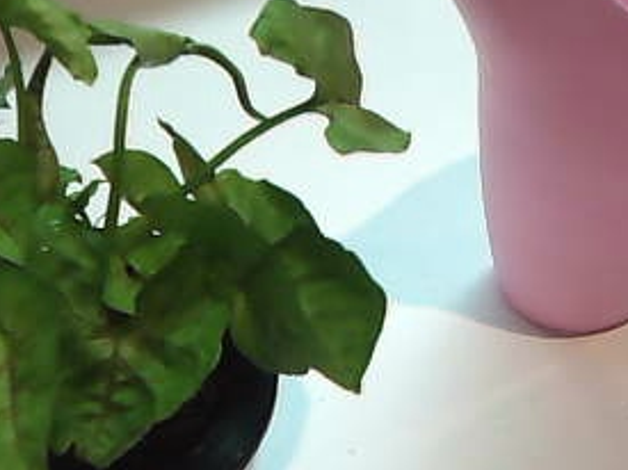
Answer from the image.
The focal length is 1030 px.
* **depth gap the point at (373, 5) vs the point at (469, 407) (inches):** 9
* **the point at (441, 7) depth (from camera) (inches):** 29
* **distance from camera to the point at (327, 44) (inches):** 12
* **the point at (405, 329) distance from lens (inches):** 21
* **estimated depth of the point at (78, 103) (inches):** 26
* **estimated depth of the point at (74, 313) (inches):** 10
